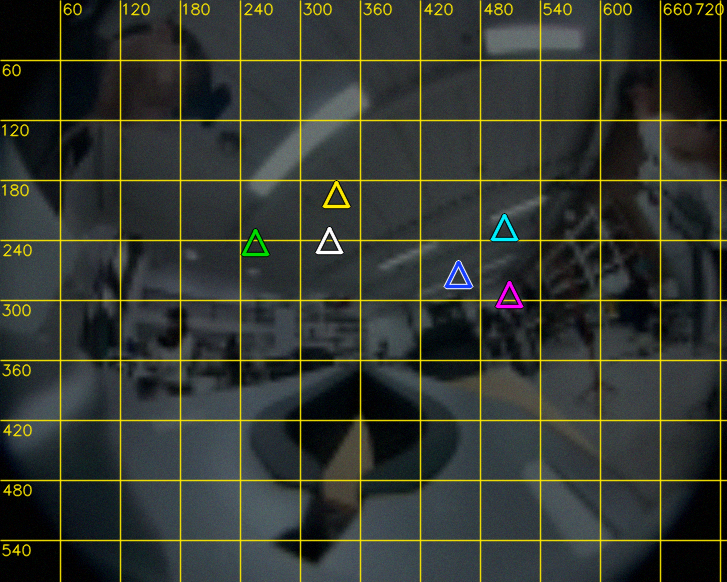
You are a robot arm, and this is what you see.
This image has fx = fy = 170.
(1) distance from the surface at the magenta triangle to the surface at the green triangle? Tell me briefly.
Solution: Looks like 5.87 m.
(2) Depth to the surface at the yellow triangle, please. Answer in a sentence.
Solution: It's about 1.73 m away.
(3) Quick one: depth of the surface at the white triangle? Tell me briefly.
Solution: About 2.45 m.
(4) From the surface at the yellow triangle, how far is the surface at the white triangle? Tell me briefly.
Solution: roughly 0.81 m
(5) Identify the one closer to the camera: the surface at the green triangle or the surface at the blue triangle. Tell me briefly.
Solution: Looks like the surface at the green triangle.
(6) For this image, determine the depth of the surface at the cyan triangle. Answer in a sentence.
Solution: I'd say 2.95 m.
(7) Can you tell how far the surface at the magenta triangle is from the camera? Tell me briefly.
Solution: Roughly 3.91 m from the viewpoint.
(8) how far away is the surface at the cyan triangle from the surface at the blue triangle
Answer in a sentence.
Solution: I'd say 1.59 m.
